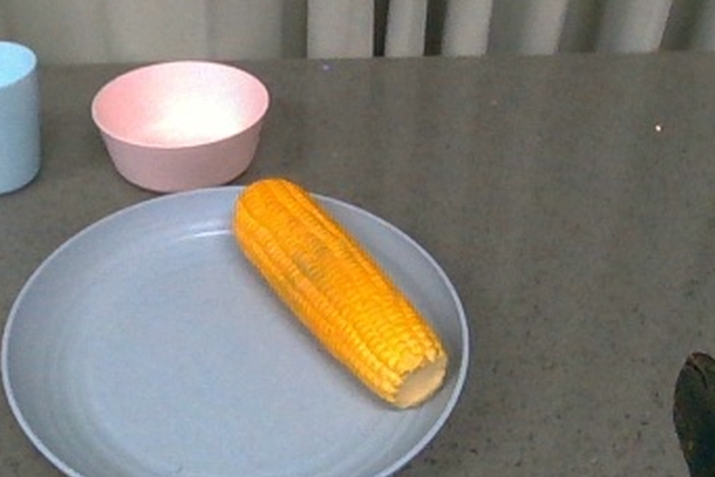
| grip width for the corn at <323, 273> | 1.8 inches |
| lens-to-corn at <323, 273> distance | 16.4 inches |
